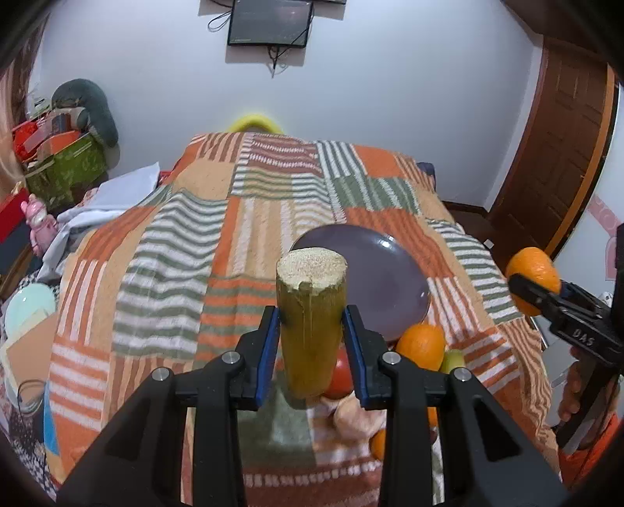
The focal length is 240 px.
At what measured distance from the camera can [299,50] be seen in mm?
917

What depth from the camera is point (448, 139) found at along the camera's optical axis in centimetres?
137.9

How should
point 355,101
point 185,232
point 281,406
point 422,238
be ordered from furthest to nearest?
point 355,101
point 422,238
point 185,232
point 281,406

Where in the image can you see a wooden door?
(562,164)

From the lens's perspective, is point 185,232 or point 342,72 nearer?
point 185,232

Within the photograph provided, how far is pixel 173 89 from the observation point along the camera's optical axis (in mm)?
907

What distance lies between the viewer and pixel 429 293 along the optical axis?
29.7 cm

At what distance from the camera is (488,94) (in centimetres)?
111.4

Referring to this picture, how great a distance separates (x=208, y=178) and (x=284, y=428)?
0.429m

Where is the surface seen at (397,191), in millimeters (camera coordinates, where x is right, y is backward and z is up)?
(188, -502, 133)

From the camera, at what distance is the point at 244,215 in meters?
0.372

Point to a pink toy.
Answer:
[39, 224]

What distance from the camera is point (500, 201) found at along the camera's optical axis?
1654 mm

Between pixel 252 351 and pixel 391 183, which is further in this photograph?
pixel 391 183

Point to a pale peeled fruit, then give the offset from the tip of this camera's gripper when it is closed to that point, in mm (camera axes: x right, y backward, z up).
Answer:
(353, 415), offset (32, -22, -93)

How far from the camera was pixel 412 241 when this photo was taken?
1.318 feet

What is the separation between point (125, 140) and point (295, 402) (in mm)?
1603

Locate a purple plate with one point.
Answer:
[386, 273]

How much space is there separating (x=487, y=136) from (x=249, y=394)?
7.040 feet

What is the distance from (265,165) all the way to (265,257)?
0.263 meters

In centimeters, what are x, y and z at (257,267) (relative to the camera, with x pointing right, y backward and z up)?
(-7.1, -29.8, -2.0)
